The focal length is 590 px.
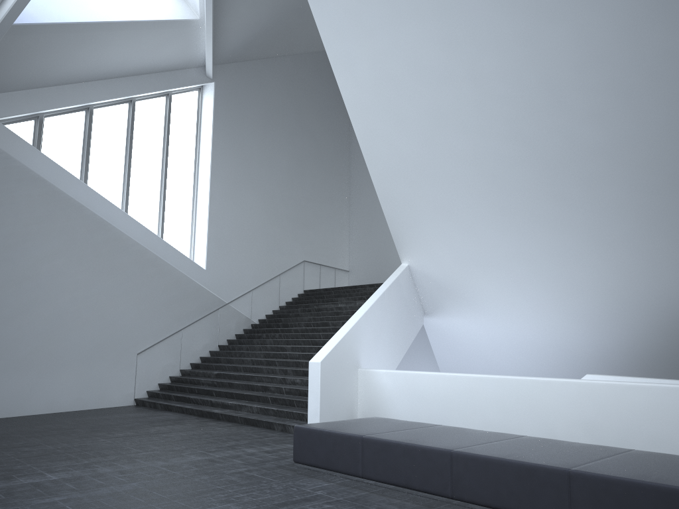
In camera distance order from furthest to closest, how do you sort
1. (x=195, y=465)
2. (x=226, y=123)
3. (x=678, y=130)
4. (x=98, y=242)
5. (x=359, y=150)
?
1. (x=359, y=150)
2. (x=226, y=123)
3. (x=98, y=242)
4. (x=678, y=130)
5. (x=195, y=465)

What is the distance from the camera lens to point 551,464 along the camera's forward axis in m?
4.90

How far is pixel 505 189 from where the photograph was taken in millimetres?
11177

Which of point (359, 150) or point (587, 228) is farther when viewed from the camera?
point (359, 150)

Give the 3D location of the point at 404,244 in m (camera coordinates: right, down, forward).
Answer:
(1.67, -0.25, 15.00)

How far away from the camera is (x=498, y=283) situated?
1363cm

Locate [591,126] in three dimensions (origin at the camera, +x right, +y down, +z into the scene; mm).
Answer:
(3845, -1961, 8986)

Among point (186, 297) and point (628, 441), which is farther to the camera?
point (186, 297)

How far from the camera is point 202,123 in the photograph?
18233 millimetres

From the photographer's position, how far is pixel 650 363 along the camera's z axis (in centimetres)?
1228

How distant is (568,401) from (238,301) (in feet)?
38.9

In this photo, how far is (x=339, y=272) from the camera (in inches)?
949

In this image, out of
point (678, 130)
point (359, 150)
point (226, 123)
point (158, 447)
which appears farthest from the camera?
point (359, 150)

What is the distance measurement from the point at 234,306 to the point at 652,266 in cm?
1197

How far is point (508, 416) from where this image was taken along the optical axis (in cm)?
925

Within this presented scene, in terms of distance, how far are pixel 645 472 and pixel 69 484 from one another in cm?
569

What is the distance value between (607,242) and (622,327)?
2.42m

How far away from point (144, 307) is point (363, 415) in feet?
22.7

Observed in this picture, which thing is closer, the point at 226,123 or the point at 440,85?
the point at 440,85

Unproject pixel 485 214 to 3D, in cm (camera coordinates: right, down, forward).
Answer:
(301, -83, 1210)

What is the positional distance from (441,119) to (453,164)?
1.07 metres

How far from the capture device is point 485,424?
9.54 meters

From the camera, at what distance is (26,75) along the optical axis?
12.4 meters
